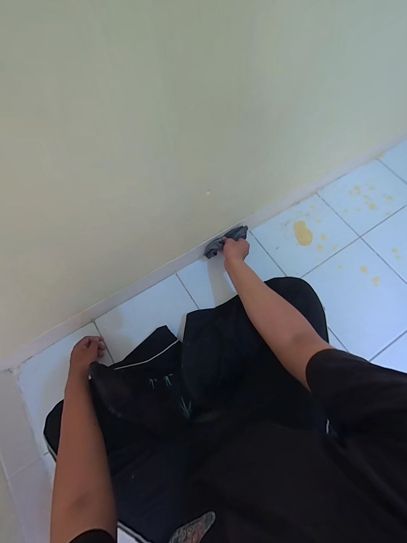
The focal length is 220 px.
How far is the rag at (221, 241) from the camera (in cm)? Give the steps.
Endpoints: (203, 253), (248, 229)
Real span ≈ 15.7 cm
Span in the image = √((248 - 203)² + (253 - 229)²) = 51 px
Depth = focal length · real span / span in the image = 220 · 15.7 / 51 = 67.7 cm
